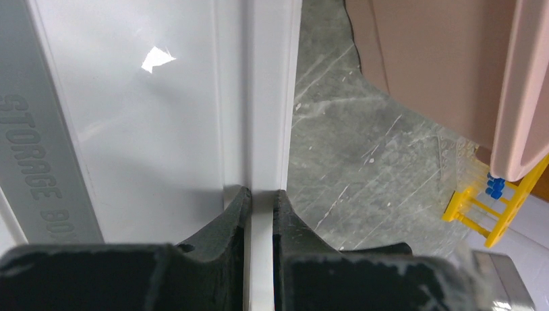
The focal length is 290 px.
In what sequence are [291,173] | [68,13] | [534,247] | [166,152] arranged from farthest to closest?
[534,247] → [291,173] → [166,152] → [68,13]

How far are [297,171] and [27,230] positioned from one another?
0.21 m

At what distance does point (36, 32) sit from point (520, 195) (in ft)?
1.97

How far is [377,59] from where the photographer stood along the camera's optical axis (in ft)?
0.74

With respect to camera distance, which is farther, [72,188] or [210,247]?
[72,188]

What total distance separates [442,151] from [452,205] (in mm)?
176

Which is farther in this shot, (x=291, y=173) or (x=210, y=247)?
(x=291, y=173)

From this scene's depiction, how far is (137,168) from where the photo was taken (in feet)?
0.56

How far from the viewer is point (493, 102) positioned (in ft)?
0.48

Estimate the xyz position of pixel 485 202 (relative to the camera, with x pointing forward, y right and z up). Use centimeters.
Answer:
(55.9, 41.4, -9.1)

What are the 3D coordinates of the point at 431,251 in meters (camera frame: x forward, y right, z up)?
(0.636, 0.348, -0.213)

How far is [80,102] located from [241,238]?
0.410 feet

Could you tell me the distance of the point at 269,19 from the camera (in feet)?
0.37

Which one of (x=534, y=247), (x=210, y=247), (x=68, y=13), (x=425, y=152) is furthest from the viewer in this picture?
(x=534, y=247)

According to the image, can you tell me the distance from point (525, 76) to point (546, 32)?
0.064 feet

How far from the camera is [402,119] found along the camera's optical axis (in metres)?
0.34

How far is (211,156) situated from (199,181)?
0.060 feet

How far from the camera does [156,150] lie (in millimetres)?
167

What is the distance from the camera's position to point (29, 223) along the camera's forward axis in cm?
17.1

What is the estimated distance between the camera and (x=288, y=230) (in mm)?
88

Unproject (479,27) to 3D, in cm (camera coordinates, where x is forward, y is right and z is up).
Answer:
(12.9, 9.3, 5.8)

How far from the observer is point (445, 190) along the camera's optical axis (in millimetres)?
515

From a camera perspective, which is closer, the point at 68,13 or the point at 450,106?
the point at 68,13
